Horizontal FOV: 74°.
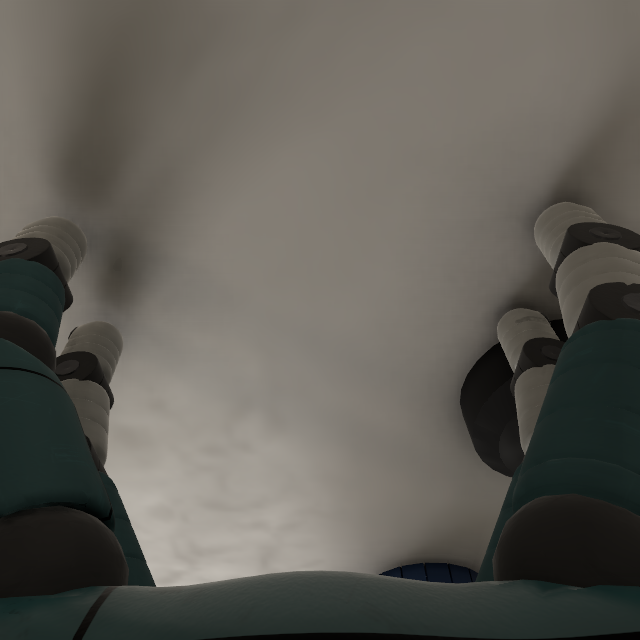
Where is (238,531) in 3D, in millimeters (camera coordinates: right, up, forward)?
(-45, -117, 233)

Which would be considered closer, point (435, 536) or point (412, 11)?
point (412, 11)

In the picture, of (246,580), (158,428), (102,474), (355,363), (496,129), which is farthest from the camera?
(158,428)

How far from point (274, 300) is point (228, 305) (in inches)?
0.66

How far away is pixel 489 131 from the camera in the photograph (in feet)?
0.38

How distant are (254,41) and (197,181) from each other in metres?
0.04

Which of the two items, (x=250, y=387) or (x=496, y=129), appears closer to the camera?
(x=496, y=129)

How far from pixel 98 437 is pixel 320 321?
7.9 cm

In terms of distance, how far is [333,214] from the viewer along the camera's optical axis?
13.1 cm

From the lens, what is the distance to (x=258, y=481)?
0.680 feet

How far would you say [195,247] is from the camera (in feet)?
0.45

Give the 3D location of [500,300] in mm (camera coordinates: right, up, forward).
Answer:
(63, 7, 147)

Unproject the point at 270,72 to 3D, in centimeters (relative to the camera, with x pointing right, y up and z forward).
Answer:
(-1.3, 6.4, 11.0)

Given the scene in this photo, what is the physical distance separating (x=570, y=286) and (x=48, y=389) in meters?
0.10

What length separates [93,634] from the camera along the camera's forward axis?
32 mm

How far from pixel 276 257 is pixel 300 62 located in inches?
2.20

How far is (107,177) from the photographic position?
0.411 feet

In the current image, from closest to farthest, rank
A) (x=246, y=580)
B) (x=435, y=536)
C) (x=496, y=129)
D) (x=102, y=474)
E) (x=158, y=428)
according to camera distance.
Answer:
(x=246, y=580)
(x=102, y=474)
(x=496, y=129)
(x=158, y=428)
(x=435, y=536)

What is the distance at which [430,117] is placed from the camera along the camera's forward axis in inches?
4.53

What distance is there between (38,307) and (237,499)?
0.531 ft

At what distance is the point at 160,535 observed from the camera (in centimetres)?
23.6

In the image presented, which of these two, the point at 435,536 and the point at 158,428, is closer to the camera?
the point at 158,428

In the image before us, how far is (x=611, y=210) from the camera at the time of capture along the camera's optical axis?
129mm
